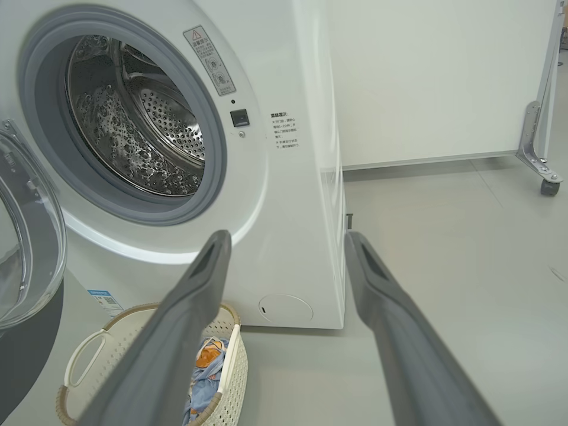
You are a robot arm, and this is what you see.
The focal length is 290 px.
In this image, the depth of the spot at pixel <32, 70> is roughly 37.0 centimetres.
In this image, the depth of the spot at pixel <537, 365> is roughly 48.4 centimetres.
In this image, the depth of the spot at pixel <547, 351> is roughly 49.9 centimetres.
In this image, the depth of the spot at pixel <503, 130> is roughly 89.5 centimetres.
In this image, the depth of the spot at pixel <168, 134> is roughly 77.6 centimetres.
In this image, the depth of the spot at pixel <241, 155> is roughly 40.1 centimetres.
